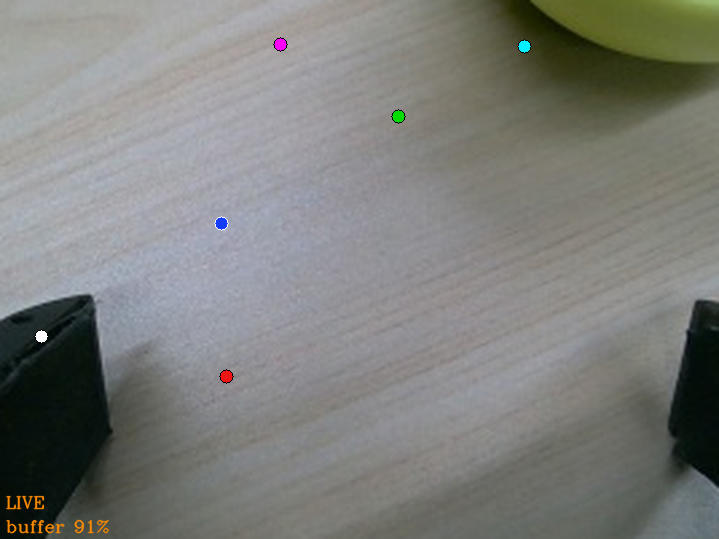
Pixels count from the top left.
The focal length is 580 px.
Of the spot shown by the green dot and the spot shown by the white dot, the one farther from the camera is the spot shown by the green dot.
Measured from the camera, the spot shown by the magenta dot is 0.12 m away.
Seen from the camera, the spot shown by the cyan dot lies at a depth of 0.12 m.
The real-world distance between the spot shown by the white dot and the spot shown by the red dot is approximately 0.03 m.
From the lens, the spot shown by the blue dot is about 0.11 m away.
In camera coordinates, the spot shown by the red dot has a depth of 0.10 m.
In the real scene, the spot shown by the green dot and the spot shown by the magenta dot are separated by 0.03 m, point to point.
